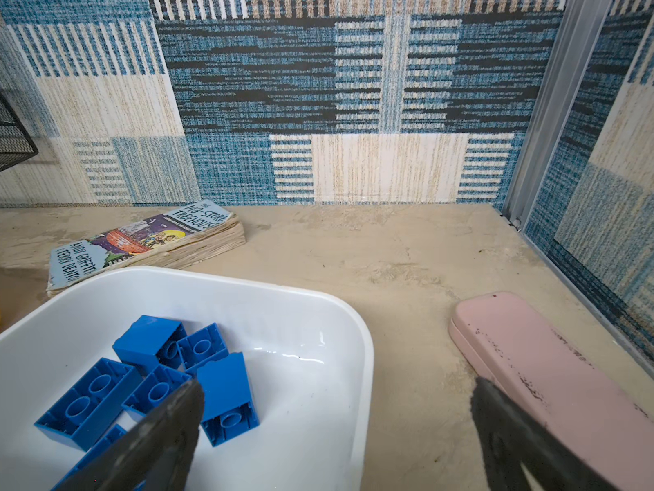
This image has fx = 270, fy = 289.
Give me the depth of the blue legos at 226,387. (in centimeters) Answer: 19.1 centimeters.
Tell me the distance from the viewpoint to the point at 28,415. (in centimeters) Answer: 20.2 centimeters.
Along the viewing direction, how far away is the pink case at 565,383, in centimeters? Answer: 18.2 centimeters.
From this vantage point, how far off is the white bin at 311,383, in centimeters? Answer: 22.0 centimeters.
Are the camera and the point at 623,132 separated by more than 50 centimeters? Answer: No.
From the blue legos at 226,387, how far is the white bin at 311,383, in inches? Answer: 2.5 inches.
